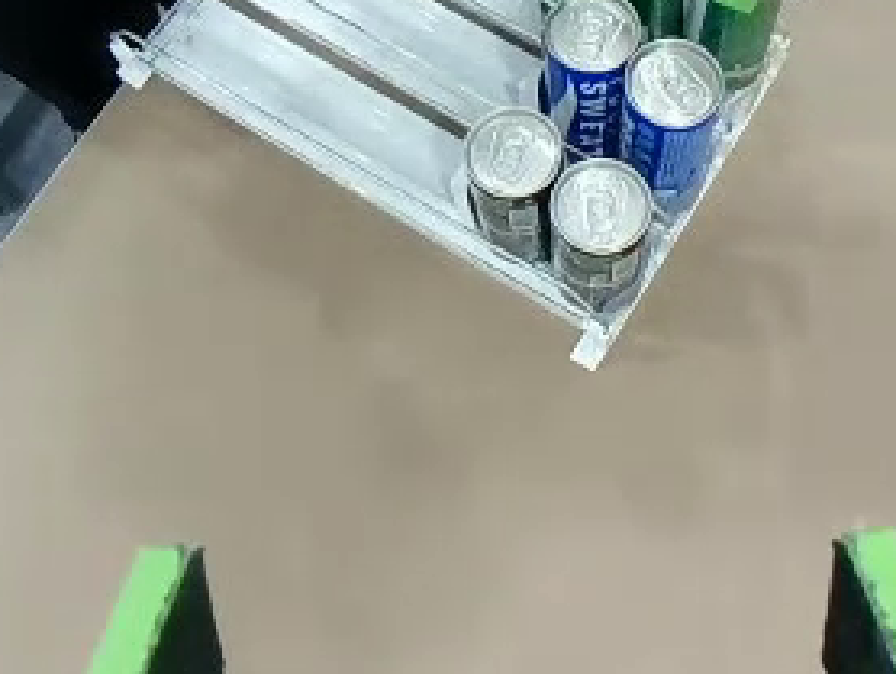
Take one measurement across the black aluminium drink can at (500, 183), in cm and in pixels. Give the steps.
Physical span ≈ 4.3 cm
Endpoints: (468, 183), (552, 183)
Apparent span = 552 - 468 = 84 px
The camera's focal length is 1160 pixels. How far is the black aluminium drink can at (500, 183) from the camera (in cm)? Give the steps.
Distance from the camera = focal length * physical span / apparent span = 1160 * 4.3 / 84 = 59.4 cm
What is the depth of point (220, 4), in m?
0.777
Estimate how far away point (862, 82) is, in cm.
74.7
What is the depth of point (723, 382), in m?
0.679
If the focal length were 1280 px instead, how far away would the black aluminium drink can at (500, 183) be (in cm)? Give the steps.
Distance from the camera = focal length * physical span / apparent span = 1280 * 4.3 / 84 = 65.5 cm
